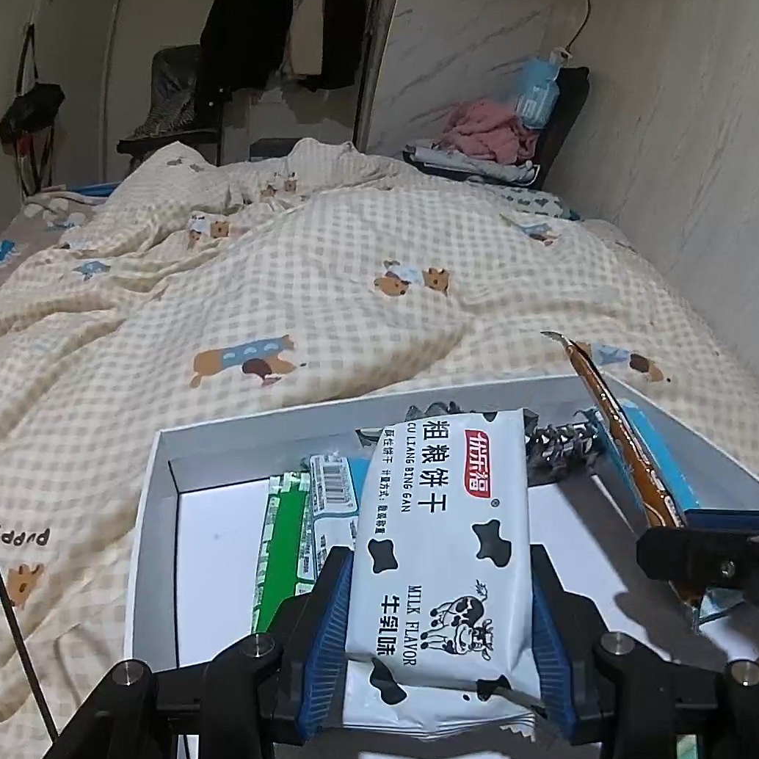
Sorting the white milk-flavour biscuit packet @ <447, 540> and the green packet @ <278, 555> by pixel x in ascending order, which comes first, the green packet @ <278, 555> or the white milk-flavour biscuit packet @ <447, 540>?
The green packet

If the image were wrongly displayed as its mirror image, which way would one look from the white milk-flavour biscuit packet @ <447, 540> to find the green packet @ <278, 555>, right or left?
Right

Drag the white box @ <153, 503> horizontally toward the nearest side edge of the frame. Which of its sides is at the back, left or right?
Right

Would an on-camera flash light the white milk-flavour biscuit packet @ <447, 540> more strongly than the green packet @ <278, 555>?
Yes

